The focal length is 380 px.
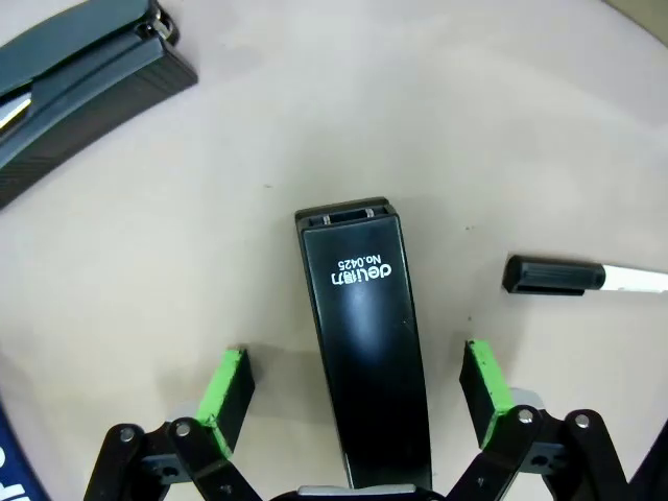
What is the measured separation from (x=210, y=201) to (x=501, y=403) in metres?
0.115

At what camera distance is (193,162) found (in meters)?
0.124

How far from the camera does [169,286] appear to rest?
0.440 ft

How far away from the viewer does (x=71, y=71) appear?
0.086 meters

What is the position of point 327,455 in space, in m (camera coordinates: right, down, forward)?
(-0.003, 0.091, 0.159)

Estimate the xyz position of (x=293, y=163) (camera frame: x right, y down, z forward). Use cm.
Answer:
(-1.4, -3.2, 12.7)

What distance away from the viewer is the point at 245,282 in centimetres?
13.6

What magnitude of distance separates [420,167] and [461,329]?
67 mm

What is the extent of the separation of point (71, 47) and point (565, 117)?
18.2 cm

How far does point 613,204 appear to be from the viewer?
0.141 meters

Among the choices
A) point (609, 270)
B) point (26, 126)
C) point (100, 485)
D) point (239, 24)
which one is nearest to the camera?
point (100, 485)

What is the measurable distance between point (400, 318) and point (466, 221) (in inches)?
2.00

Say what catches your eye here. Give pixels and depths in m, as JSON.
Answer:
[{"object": "marker", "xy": [579, 278], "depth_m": 0.135}]

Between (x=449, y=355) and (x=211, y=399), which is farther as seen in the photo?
(x=449, y=355)

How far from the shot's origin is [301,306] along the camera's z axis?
14.0cm

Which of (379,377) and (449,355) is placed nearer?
(379,377)

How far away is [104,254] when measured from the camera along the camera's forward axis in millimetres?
129

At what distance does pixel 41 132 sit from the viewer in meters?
0.088
